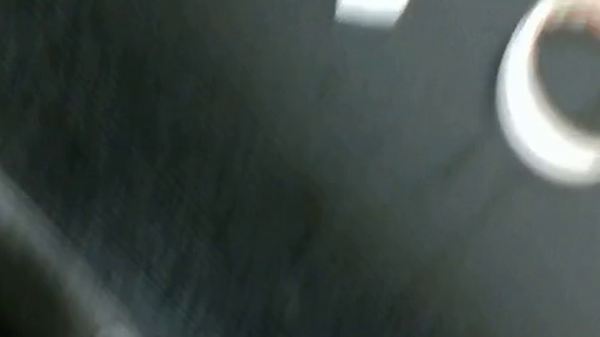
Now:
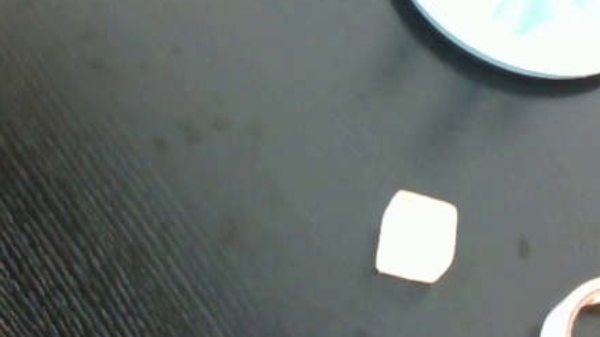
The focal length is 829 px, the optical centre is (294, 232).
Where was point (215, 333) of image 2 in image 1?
[183, 93]
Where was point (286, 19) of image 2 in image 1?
out of view
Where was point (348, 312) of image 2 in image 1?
[313, 58]
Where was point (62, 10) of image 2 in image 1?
out of view
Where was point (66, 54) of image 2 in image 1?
out of view
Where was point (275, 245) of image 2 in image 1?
out of view
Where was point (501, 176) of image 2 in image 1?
out of view
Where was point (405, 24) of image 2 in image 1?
out of view
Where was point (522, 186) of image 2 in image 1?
out of view
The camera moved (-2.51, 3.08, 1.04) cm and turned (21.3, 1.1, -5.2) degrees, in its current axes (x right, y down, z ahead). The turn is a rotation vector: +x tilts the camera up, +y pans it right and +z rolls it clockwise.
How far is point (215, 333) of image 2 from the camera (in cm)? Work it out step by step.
Same point in image 1: (183, 93)
Lens distortion: small
With the camera's turn undone = (183, 93) rotated by (-21.3, -1.1, 5.2) degrees = (165, 394)
Parallax in y = 394 - 333 = 61 px
Pixels from centre = 394 - 232 = 162 px
Depth = (focal length * move down - pixels from centre * move ahead) / parallax = (829 * 3.08 - 162 * 1.04) / 61 = (2553.32 - 168.48) / 61 = 2384.84 / 61 = 39.1 cm
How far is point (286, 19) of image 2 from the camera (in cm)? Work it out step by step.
Same point in image 1: out of view, so can't triangulate
Estimated depth ~ 49.4 cm
